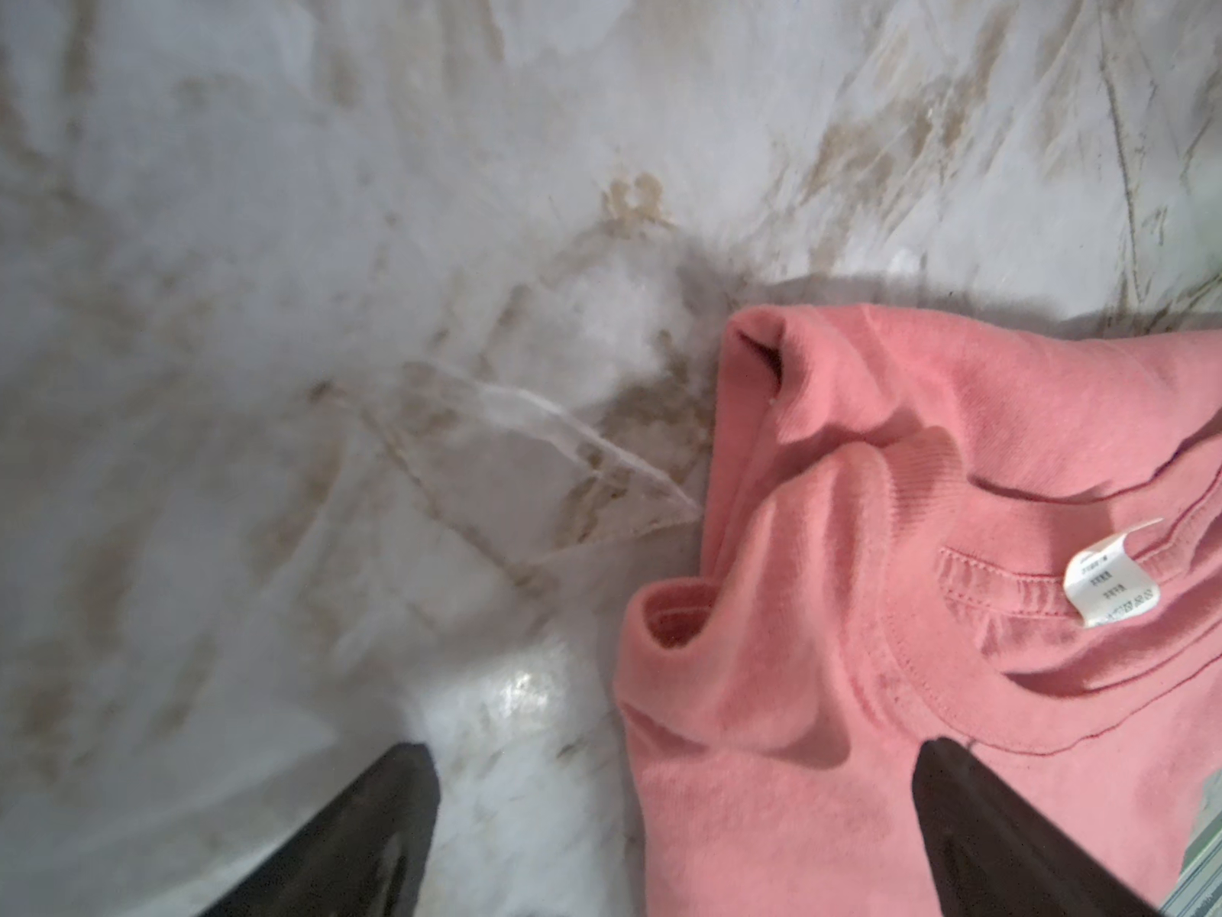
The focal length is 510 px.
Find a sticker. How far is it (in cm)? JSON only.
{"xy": [1113, 590], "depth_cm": 15.6}
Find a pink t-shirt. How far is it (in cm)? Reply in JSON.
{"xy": [926, 609], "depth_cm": 12.4}
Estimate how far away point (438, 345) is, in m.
0.085
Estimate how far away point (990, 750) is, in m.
0.153
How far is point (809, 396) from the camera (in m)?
0.098
